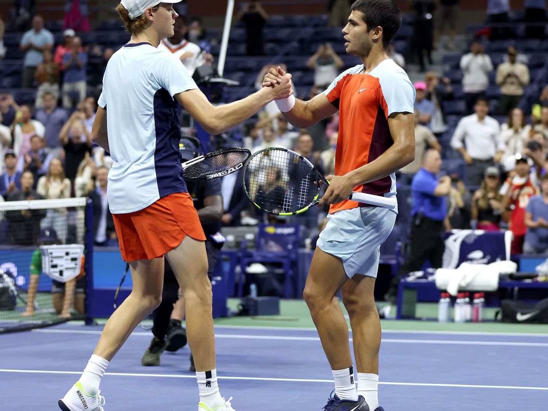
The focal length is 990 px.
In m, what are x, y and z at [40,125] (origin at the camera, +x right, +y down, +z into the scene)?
(-4.32, -1.48, 18.32)

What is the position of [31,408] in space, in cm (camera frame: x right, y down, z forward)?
(-140, 117, 572)

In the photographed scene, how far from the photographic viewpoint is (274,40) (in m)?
23.0

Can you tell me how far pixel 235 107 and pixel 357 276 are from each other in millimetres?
1074

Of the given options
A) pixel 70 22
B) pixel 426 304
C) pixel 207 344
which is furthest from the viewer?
pixel 70 22

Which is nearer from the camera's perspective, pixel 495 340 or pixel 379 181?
pixel 379 181

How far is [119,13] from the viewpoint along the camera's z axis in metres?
5.27

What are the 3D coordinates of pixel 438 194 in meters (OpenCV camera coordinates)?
(2.03, -0.13, 12.20)

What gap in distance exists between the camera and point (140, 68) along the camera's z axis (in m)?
5.01

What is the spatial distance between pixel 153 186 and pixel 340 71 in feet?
49.1

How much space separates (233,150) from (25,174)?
9.84 meters

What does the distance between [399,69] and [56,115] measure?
46.7 feet

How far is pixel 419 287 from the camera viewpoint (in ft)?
39.5

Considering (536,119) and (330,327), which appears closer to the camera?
(330,327)

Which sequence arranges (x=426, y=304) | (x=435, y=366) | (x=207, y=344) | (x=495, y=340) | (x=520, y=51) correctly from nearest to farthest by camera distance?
(x=207, y=344), (x=435, y=366), (x=495, y=340), (x=426, y=304), (x=520, y=51)

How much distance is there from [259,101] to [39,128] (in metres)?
14.0

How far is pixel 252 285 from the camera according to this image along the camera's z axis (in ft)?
44.6

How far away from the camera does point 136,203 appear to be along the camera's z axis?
5.01 meters

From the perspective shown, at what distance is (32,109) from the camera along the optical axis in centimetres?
2099

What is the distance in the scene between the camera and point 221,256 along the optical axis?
12160 mm

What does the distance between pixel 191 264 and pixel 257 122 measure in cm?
1353

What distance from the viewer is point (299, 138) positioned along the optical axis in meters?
15.1

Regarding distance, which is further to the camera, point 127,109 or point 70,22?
point 70,22
